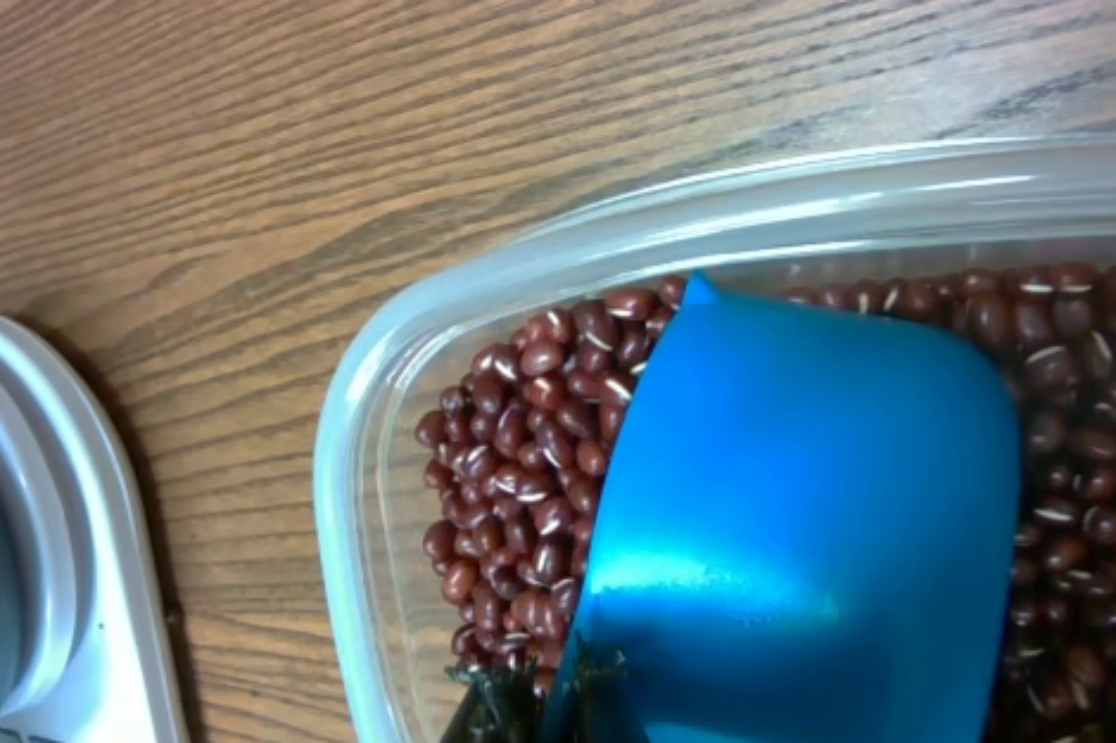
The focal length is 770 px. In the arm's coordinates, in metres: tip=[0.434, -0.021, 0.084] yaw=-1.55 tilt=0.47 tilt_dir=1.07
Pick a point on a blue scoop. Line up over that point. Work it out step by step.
Blue scoop: pixel (796, 585)
Spot straight below the gripper: (731, 501)
Offset right in the image ≈ 0.024 m
Offset up in the image ≈ 0.013 m (measured parallel to the ground, though from here the point appears below the landing spot)
Image right, in the arm's axes = (cos(yaw), sin(yaw)) = (cos(-1.55), sin(-1.55)) = (0.021, -1.000)
Image up, in the arm's axes = (-sin(yaw), cos(yaw)) = (1.000, 0.021)
Move = offset right × image right + offset up × image up = 0.024 × (0.021, -1.000) + 0.013 × (1.000, 0.021) = (0.014, -0.024) m
New position = tip + move = (0.434, -0.021) + (0.014, -0.024) = (0.448, -0.045) m
Length of the move = √(0.014² + (-0.024)²) = 0.028 m
Lined up before moving (within 0.02 m)? 0.028 ≥ 0.02, so no
